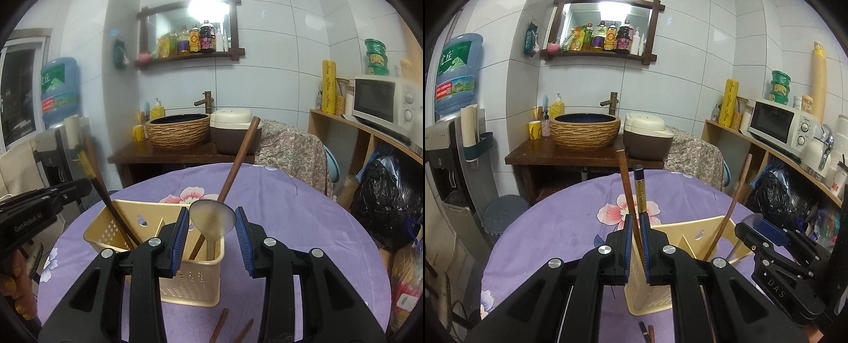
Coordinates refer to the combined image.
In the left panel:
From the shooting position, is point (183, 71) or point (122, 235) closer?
point (122, 235)

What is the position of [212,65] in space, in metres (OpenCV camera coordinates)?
(0.006, -0.712, 0.937)

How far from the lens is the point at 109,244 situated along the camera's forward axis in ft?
0.506

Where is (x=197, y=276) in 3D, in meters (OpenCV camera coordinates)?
(-0.013, 0.094, 0.120)

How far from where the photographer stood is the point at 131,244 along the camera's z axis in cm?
18.2

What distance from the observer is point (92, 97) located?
27.14 inches

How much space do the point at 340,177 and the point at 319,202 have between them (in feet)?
2.528

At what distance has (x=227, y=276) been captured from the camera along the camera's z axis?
22.9cm

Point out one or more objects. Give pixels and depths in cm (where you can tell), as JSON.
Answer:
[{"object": "purple flowered tablecloth", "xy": [290, 211], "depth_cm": 35.3}, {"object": "brown chopstick", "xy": [237, 169], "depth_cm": 15.6}, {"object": "rice cooker", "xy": [232, 129], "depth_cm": 63.1}, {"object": "cream plastic utensil caddy", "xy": [195, 277], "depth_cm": 12.2}, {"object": "grey spoon", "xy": [212, 218], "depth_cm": 12.2}, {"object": "microwave", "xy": [383, 97]}]

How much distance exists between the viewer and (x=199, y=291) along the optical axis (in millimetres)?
144

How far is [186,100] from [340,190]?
1233 mm

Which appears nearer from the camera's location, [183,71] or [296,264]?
[296,264]

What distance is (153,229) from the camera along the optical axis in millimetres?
187

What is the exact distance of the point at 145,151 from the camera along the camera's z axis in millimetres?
839

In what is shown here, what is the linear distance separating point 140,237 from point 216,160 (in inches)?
21.96

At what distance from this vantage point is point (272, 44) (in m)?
0.814

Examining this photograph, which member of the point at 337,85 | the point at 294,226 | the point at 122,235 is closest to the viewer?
the point at 122,235

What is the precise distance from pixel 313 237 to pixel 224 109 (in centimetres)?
64.6
